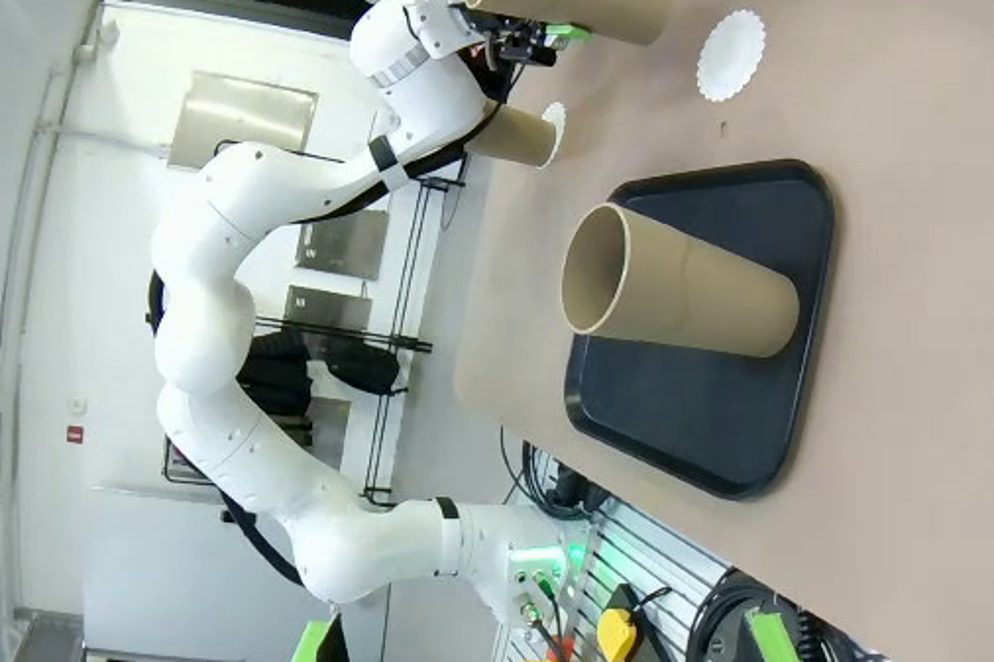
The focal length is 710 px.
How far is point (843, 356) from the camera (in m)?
0.447
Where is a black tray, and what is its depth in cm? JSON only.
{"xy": [710, 417], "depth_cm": 56.9}
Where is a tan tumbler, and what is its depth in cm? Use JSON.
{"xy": [641, 279], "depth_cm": 41.4}
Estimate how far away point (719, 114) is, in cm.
59.0
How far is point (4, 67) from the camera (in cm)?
241.1
